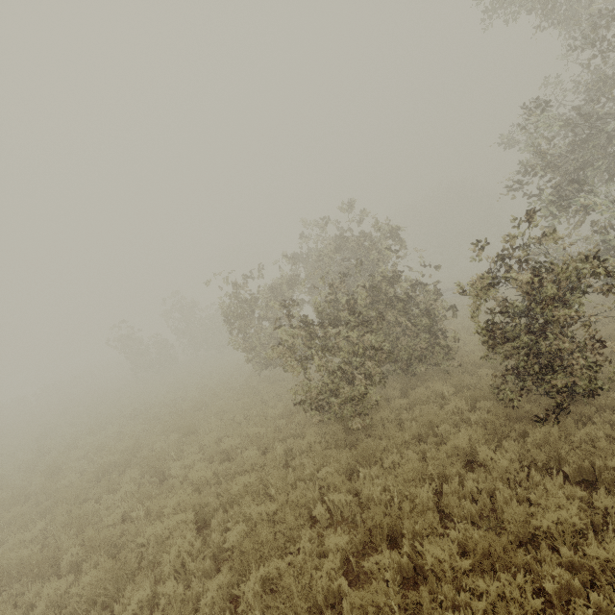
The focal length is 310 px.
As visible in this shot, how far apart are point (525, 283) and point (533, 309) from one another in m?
0.86

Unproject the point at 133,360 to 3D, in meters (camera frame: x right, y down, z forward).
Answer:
(-15.50, 4.74, 27.33)

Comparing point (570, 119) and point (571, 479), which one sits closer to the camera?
point (571, 479)

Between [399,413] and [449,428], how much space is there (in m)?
1.83

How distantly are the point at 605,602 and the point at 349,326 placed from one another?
5.94 m

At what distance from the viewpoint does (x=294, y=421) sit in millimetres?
9766

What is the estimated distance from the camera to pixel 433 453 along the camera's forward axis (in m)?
6.50

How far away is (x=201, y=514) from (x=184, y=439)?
4.52m

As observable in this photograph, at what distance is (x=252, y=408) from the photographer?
12195mm

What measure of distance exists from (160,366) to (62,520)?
2228 centimetres

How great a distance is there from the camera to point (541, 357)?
6719 millimetres

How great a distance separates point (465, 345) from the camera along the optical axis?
13367 millimetres

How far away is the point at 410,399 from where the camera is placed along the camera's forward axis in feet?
30.2

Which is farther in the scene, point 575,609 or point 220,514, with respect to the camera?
point 220,514

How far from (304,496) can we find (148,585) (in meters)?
2.83

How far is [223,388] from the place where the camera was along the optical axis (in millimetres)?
15766

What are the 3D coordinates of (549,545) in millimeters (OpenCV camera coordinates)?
(3386, 3332, 4309)

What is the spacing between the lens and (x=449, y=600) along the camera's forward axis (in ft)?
12.2

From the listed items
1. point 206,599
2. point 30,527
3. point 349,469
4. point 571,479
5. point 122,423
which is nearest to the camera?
point 206,599

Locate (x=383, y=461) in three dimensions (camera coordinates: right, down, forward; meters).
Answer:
(1.69, 3.41, 6.80)

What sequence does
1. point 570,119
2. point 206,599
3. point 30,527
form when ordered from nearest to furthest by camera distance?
point 206,599 < point 30,527 < point 570,119

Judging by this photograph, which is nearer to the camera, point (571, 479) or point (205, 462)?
point (571, 479)
